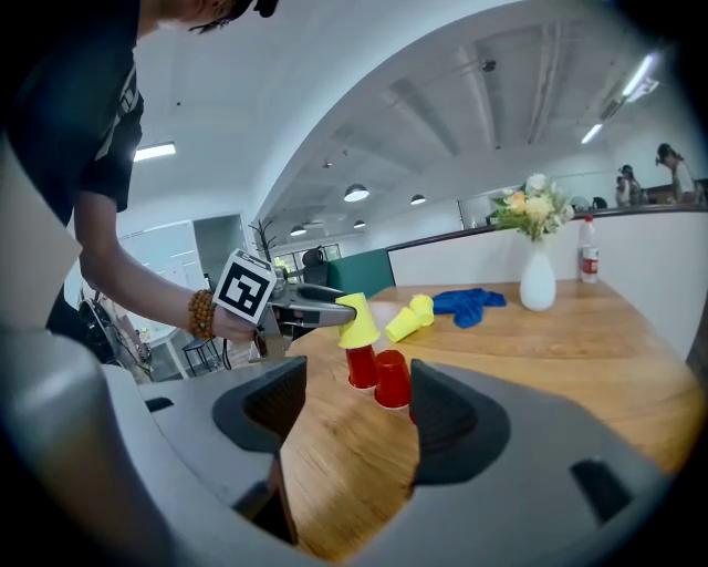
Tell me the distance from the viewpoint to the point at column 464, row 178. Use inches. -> Approximately 160.4 inches.
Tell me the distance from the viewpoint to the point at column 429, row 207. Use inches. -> Approximately 200.9 inches.
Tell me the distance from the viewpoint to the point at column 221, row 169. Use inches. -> Approximately 87.0 inches.
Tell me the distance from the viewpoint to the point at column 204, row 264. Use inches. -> Approximately 119.0 inches.
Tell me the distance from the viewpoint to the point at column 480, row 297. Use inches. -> Approximately 18.2 inches.
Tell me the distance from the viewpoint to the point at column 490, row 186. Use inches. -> Approximately 144.4 inches.
